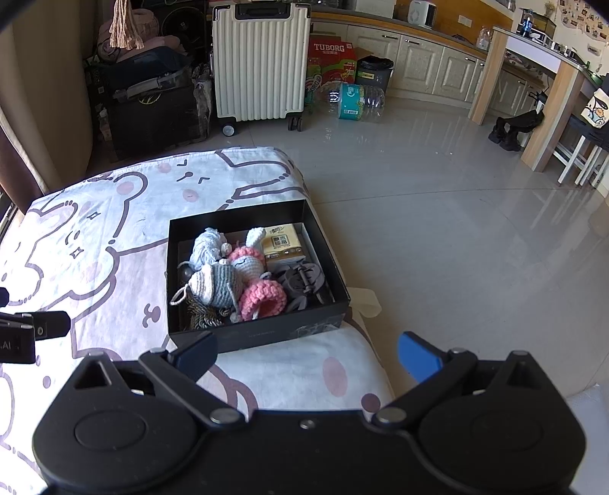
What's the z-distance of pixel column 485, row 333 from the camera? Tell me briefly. The scene depth at pixel column 485, row 333 is 55 cm.
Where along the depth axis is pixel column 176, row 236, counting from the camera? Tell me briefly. Pixel column 176, row 236 is at a depth of 37 cm.
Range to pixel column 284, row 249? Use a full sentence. Pixel column 284, row 249 appears at a camera distance of 38 cm.
